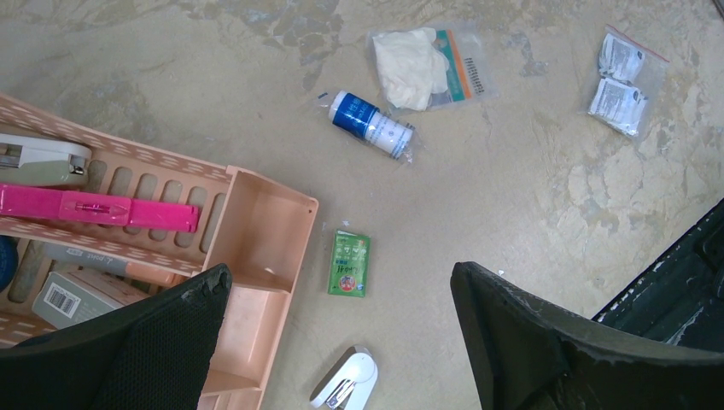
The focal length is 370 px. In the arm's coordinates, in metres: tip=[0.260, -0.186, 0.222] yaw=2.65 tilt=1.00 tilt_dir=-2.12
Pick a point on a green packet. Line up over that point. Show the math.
Green packet: at (350, 252)
Spot straight below the gripper: (339, 271)
Error right in the image: about 0.010 m
Error up in the image: about 0.018 m
Image right, in the arm's axes = (cos(yaw), sin(yaw)) = (cos(2.65), sin(2.65)) = (-0.882, 0.472)
Image up, in the arm's axes = (-sin(yaw), cos(yaw)) = (-0.472, -0.882)
Move = error right * image right + error up * image up = 0.010 * (-0.882, 0.472) + 0.018 * (-0.472, -0.882) = (-0.017, -0.011) m
New position = tip + move = (0.260, -0.186) + (-0.017, -0.011) = (0.243, -0.197) m
Distance to move = sqrt((-0.017)^2 + (-0.011)^2) = 0.02025 m
Lined up before moving (within 0.02 m)? 0.02025 >= 0.02, so no
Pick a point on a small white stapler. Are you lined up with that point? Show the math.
Small white stapler: at (342, 392)
Spot straight below the gripper: (339, 271)
Error right in the image: about 0.004 m
Error up in the image: about -0.103 m
Image right, in the arm's axes = (cos(yaw), sin(yaw)) = (cos(2.65), sin(2.65)) = (-0.882, 0.472)
Image up, in the arm's axes = (-sin(yaw), cos(yaw)) = (-0.472, -0.882)
Move = error right * image right + error up * image up = 0.004 * (-0.882, 0.472) + (-0.103) * (-0.472, -0.882) = (0.045, 0.093) m
New position = tip + move = (0.260, -0.186) + (0.045, 0.093) = (0.305, -0.093) m
Distance to move = sqrt(0.045^2 + 0.093^2) = 0.103 m
Lined up (within 0.02 m)? 0.103 >= 0.02, so no
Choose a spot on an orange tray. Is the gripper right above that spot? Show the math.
Orange tray: at (257, 215)
Spot straight below the gripper: (339, 271)
Error right in the image: about -0.078 m
Error up in the image: about 0.052 m
Image right, in the arm's axes = (cos(yaw), sin(yaw)) = (cos(2.65), sin(2.65)) = (-0.882, 0.472)
Image up, in the arm's axes = (-sin(yaw), cos(yaw)) = (-0.472, -0.882)
Move = error right * image right + error up * image up = -0.078 * (-0.882, 0.472) + 0.052 * (-0.472, -0.882) = (0.044, -0.083) m
New position = tip + move = (0.260, -0.186) + (0.044, -0.083) = (0.304, -0.269) m
Distance to move = sqrt(0.044^2 + (-0.083)^2) = 0.094 m
Lined up (within 0.02 m)? 0.094 >= 0.02, so no
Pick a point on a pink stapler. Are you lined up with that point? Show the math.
Pink stapler: at (26, 201)
Spot straight below the gripper: (339, 271)
Error right in the image: about -0.255 m
Error up in the image: about 0.055 m
Image right, in the arm's axes = (cos(yaw), sin(yaw)) = (cos(2.65), sin(2.65)) = (-0.882, 0.472)
Image up, in the arm's axes = (-sin(yaw), cos(yaw)) = (-0.472, -0.882)
Move = error right * image right + error up * image up = -0.255 * (-0.882, 0.472) + 0.055 * (-0.472, -0.882) = (0.199, -0.169) m
New position = tip + move = (0.260, -0.186) + (0.199, -0.169) = (0.459, -0.355) m
Distance to move = sqrt(0.199^2 + (-0.169)^2) = 0.261 m
Lined up (within 0.02 m)? 0.261 >= 0.02, so no
